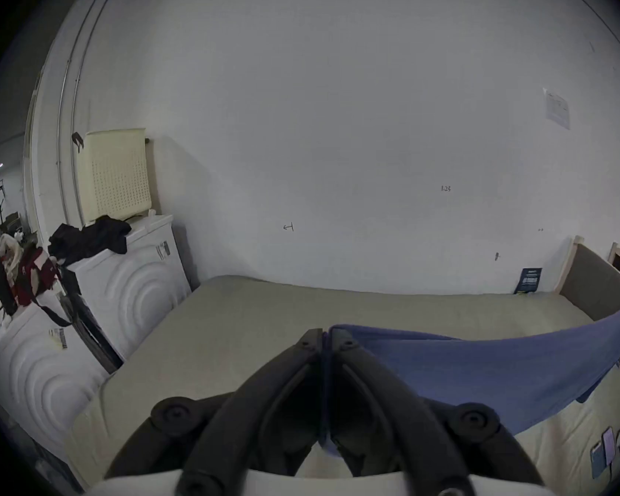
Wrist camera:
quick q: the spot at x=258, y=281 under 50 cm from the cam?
nope
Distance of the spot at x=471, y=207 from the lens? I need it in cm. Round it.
Maybe 67 cm.
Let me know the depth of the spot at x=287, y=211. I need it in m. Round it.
0.87 m or so.
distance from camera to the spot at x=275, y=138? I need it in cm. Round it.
76 cm, roughly.
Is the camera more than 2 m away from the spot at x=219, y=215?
nope
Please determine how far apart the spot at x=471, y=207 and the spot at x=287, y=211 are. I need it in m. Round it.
It comes to 0.77 m.
